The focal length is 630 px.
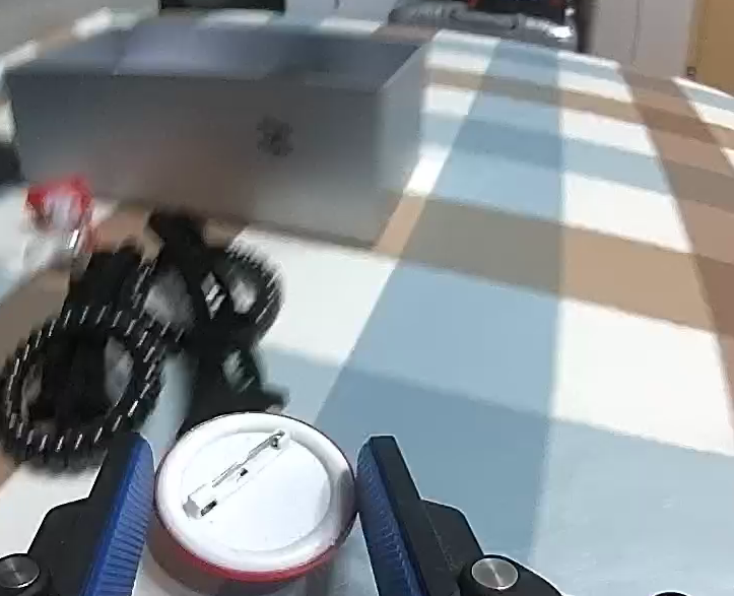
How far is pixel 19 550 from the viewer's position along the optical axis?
4.76 inches

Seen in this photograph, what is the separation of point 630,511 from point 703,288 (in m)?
0.131

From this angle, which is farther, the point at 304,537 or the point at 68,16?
the point at 68,16

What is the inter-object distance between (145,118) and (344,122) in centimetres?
8.5

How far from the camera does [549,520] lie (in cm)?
14.5

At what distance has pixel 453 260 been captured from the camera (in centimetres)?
24.1

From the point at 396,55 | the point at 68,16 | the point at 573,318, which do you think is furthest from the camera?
the point at 68,16

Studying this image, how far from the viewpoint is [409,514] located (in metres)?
0.094

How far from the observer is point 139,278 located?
0.645 ft

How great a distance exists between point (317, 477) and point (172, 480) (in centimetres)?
3.1

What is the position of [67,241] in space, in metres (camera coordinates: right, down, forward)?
(-0.123, -0.024, 0.237)

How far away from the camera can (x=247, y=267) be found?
208 millimetres

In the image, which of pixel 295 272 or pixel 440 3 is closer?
pixel 295 272

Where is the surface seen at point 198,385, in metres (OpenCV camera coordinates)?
(-0.044, 0.023, 0.161)

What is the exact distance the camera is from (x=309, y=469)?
0.131m

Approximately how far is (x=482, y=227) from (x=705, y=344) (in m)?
0.106

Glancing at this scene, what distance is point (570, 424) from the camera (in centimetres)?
17.3
